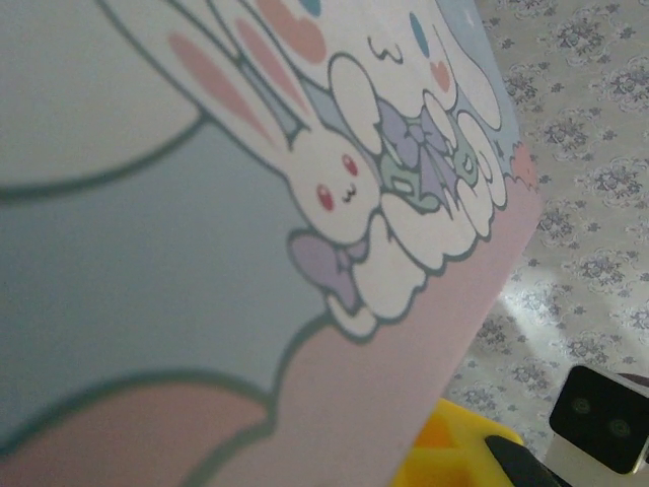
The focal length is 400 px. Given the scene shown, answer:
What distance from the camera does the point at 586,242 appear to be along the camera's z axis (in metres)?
0.524

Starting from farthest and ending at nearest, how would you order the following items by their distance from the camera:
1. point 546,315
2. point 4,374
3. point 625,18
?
point 546,315
point 625,18
point 4,374

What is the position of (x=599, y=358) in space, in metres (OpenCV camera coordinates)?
(0.373, 0.158, 0.542)

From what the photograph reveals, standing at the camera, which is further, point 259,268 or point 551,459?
point 551,459

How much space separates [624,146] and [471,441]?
0.567 metres

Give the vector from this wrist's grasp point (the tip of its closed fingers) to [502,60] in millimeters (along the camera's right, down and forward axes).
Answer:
(231, -282, 437)

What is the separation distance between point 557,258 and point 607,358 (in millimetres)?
153

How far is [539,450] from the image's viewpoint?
1.972 feet

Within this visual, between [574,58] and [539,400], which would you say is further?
[539,400]

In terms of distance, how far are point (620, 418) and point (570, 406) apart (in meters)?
0.022

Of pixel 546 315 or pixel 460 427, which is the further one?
pixel 546 315

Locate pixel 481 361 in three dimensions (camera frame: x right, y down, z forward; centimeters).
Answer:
(23.6, 18.3, 61.7)

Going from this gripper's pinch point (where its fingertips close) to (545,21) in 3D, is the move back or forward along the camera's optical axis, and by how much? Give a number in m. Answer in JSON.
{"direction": "forward", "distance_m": 0.406}

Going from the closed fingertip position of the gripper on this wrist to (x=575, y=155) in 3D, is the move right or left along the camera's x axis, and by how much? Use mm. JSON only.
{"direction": "right", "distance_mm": 318}

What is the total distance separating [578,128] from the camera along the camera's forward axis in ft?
1.654

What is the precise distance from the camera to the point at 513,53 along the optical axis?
521 mm

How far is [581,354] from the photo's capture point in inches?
21.69

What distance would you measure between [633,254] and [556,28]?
0.302 meters

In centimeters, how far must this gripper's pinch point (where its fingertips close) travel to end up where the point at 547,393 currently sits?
61.3

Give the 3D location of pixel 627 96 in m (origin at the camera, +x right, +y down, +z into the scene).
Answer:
(0.360, -0.178, 0.476)

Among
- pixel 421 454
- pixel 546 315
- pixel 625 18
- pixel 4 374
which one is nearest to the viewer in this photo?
pixel 4 374

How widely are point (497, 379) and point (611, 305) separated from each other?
0.193 m

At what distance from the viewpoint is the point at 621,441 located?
197mm

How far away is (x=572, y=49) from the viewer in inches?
19.35

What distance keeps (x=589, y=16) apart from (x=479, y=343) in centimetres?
45.8

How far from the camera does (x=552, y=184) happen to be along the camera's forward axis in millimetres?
529

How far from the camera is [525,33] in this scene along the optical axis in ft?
1.676
